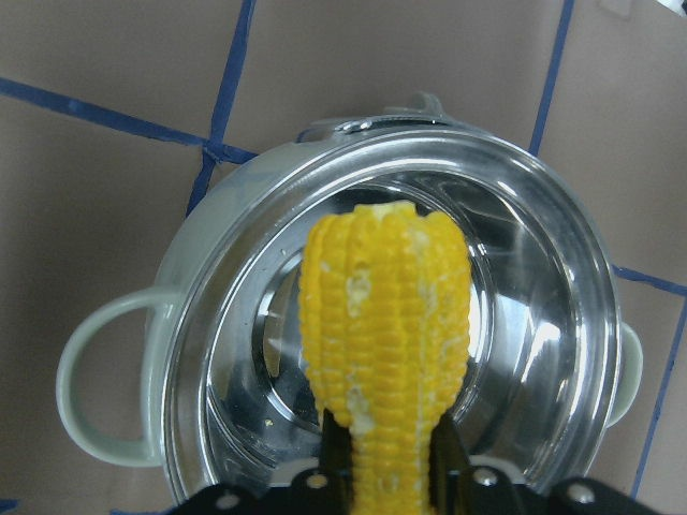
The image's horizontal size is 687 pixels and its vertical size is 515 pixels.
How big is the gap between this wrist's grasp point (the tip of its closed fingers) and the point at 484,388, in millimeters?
195

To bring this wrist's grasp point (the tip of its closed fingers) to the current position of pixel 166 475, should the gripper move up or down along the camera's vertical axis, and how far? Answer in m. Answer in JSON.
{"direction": "down", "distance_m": 0.027}

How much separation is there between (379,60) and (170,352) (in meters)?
0.248

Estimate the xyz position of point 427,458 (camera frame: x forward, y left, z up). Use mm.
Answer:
(139, -23, -55)

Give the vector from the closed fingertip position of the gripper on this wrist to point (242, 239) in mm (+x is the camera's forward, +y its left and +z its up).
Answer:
(33, 53, 65)

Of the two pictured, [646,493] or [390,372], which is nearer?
[390,372]

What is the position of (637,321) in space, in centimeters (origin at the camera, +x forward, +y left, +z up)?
(47.2, -27.6, -5.9)

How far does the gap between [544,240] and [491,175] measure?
0.054 meters

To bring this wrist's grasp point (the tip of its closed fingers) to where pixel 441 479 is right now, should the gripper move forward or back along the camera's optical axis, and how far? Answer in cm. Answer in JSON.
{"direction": "back", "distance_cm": 3.6}

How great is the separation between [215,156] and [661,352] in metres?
0.461

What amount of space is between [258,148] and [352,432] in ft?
0.741

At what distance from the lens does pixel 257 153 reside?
321mm

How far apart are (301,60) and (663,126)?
343 mm

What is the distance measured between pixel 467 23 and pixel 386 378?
0.317 metres

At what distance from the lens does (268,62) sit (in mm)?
316

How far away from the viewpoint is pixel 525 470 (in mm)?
291

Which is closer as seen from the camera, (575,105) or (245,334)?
(245,334)

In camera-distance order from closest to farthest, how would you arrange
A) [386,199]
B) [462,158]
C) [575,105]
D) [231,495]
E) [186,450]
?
[231,495] → [186,450] → [462,158] → [386,199] → [575,105]

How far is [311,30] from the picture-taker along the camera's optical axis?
1.062 feet

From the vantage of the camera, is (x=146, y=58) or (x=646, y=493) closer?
(x=146, y=58)

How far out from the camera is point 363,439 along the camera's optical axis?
5.42 inches

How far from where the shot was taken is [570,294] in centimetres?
27.6

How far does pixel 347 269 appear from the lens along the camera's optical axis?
13.7 centimetres

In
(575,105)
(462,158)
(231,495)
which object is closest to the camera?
(231,495)

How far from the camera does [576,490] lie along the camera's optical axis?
10.4cm

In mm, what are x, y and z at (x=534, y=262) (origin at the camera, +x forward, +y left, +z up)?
(285, -107, -2)

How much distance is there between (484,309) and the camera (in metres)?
0.335
